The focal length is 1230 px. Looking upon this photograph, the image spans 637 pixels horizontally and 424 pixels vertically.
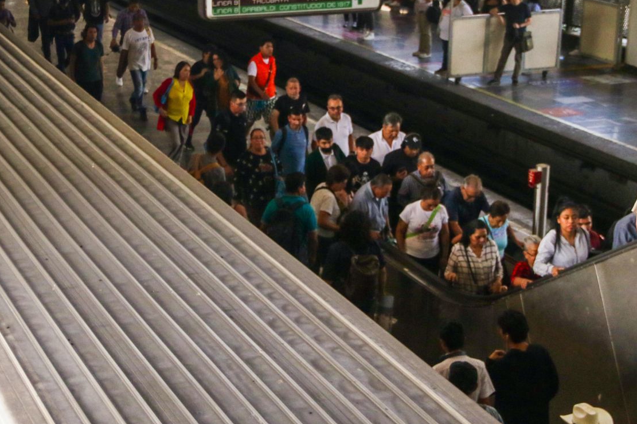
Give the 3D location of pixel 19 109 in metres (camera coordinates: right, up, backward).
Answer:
(-1.91, 0.66, -7.77)

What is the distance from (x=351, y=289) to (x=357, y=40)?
14.0 meters

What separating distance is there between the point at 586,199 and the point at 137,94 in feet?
20.1

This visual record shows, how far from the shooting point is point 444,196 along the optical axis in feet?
33.4

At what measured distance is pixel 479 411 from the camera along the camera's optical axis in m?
4.36

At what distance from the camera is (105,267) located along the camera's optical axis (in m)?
5.33

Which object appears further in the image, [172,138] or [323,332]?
[172,138]

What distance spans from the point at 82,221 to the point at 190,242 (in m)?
0.60

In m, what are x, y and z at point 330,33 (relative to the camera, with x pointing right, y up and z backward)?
(0.22, 3.31, -22.87)

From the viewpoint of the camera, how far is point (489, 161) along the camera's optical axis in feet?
58.2

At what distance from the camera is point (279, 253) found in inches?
218

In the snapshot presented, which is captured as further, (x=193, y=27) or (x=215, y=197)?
(x=193, y=27)

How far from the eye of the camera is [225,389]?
4.30 meters

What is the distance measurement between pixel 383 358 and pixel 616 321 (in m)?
3.91

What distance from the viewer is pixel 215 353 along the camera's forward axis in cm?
458

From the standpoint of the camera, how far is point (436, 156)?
18.5m

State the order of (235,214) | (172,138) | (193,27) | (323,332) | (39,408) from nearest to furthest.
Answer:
(39,408)
(323,332)
(235,214)
(172,138)
(193,27)

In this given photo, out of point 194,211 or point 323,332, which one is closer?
point 323,332

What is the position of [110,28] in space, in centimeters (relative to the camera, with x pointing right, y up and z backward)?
(-391, 345, -2298)

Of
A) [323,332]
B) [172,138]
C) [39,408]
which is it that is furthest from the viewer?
[172,138]

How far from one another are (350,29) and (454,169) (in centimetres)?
626

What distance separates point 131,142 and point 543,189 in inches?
203

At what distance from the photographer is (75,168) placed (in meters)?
6.64
